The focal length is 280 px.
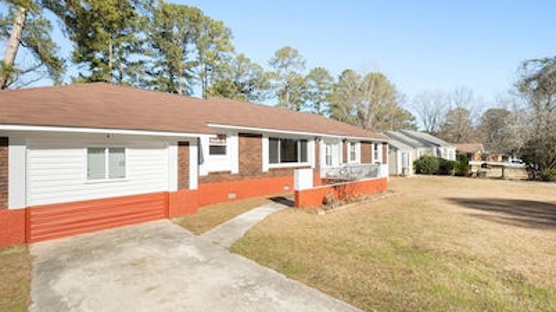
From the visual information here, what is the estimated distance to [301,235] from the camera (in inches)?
293

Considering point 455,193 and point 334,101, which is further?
point 334,101

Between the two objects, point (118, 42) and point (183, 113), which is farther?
point (118, 42)

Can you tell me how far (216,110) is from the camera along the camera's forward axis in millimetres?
13753

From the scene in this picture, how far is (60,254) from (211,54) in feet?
78.8

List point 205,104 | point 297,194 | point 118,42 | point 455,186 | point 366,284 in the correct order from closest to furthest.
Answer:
1. point 366,284
2. point 297,194
3. point 205,104
4. point 455,186
5. point 118,42

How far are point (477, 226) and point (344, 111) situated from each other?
3215cm

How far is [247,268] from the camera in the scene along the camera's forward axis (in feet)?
17.7

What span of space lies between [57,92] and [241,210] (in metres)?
6.92

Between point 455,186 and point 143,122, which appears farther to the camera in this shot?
point 455,186

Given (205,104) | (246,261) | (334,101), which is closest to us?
(246,261)

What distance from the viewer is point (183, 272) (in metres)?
5.26

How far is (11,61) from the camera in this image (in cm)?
1713

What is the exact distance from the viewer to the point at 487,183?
19877 mm

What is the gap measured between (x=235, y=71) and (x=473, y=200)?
79.2 ft

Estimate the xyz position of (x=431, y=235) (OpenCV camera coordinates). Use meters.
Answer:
(4.08, 2.07, 7.30)

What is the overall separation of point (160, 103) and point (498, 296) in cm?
1200

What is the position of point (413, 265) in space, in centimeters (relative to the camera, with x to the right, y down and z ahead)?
(264, 210, 536)

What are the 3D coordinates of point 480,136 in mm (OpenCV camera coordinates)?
(38858, -3794, 52203)

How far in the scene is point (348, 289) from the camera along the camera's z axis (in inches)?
178

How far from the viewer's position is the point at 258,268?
539 centimetres

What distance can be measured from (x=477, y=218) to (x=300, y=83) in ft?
99.6

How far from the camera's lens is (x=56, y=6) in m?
18.0
